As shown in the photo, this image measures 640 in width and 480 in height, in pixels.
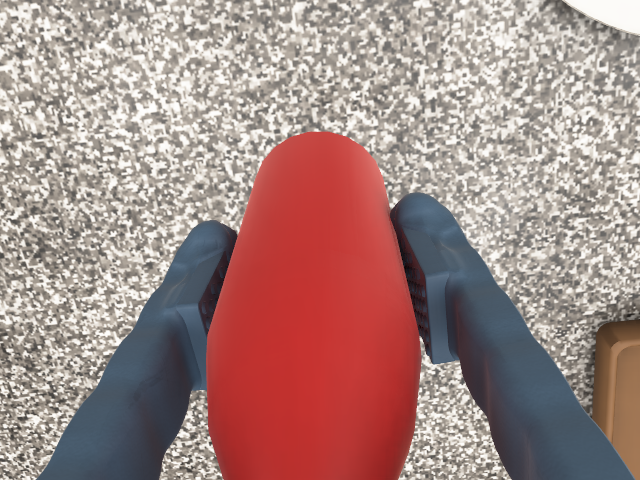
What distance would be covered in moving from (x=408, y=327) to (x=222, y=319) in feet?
0.116

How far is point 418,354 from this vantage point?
4.67 inches

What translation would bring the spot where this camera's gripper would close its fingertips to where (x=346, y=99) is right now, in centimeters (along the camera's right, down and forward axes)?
(1.4, -7.8, 13.7)

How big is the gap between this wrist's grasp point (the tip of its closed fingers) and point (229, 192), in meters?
0.168

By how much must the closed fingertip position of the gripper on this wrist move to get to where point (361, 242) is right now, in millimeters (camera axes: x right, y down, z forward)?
(9, -5, -47)

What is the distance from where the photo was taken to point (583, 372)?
1.224ft

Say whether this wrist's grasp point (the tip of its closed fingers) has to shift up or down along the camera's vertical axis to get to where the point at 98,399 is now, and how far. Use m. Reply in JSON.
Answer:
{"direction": "down", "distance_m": 0.024}

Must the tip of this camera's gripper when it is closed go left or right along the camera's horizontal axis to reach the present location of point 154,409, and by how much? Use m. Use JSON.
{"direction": "left", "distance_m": 0.034}

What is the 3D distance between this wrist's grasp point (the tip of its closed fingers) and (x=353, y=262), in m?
0.058

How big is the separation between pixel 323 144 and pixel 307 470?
11.5 centimetres

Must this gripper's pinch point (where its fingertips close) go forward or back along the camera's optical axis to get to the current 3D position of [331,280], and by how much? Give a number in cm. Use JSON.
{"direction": "back", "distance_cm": 6.5}

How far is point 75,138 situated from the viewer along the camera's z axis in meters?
0.324

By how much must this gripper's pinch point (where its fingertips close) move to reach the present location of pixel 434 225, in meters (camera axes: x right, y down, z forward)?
(0.029, -0.010, -0.021)

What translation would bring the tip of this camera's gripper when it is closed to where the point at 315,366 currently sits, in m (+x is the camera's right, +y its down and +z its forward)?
(-0.001, 0.014, -0.080)

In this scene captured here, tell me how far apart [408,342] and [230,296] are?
3.5 centimetres

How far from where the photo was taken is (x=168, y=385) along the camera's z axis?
0.130m

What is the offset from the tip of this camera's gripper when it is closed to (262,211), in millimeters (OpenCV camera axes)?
(-14, -13, -27)

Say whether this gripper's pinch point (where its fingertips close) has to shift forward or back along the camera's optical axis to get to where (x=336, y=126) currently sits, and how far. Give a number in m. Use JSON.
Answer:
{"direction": "forward", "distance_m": 0.142}

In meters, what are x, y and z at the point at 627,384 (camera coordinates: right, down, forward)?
(0.186, 0.087, 0.370)

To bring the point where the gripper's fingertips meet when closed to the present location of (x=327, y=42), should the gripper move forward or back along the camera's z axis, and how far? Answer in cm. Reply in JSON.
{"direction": "forward", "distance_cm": 12.7}
